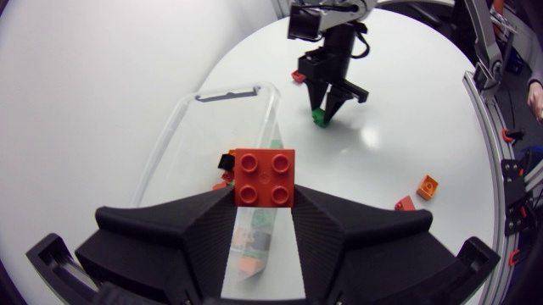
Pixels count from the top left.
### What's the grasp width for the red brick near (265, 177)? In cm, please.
3.1 cm

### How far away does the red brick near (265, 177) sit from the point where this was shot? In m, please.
0.100 m

